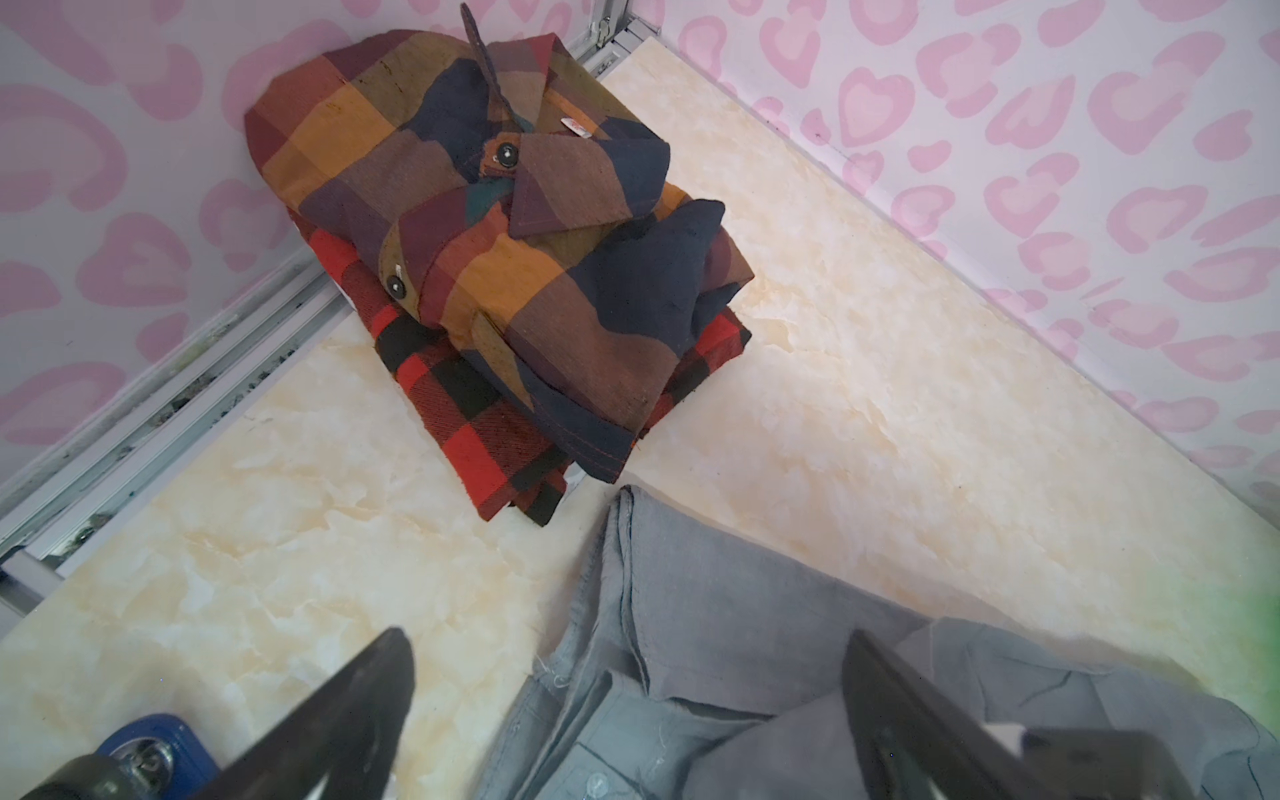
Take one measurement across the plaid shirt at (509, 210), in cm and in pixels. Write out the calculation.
Real span ~ 27.7 cm
Edge pixels: (336, 51), (678, 365)
Span in pixels = sqrt((678 - 336)**2 + (365 - 51)**2) = 464 px
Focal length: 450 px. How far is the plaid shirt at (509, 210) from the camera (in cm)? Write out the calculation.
Distance from the camera = focal length * real span / span in pixels = 450 * 27.7 / 464 = 26.9 cm
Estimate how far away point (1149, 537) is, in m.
0.452
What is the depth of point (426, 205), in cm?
24.0
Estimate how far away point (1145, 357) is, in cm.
49.9
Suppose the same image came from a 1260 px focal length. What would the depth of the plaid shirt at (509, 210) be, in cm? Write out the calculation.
Distance from the camera = focal length * real span / span in pixels = 1260 * 27.7 / 464 = 75.2 cm
